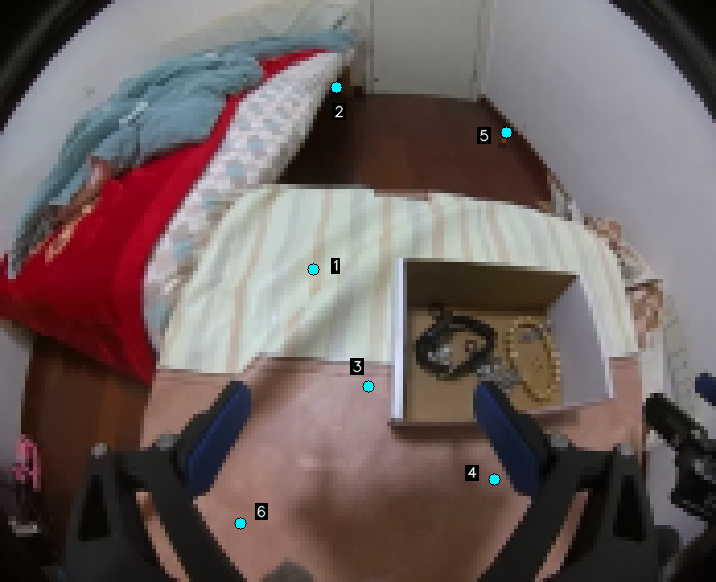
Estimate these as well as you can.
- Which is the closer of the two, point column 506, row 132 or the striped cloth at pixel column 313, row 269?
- the striped cloth at pixel column 313, row 269
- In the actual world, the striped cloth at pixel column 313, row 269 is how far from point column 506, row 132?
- 181.8 cm
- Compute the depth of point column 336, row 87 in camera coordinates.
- 164.0 cm
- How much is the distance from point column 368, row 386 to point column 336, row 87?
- 225.8 cm
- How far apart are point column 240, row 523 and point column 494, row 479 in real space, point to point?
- 22.3 cm
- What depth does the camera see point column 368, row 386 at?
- 22.8 cm
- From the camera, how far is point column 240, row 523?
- 16.4 cm
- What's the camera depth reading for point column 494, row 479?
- 18.0 cm
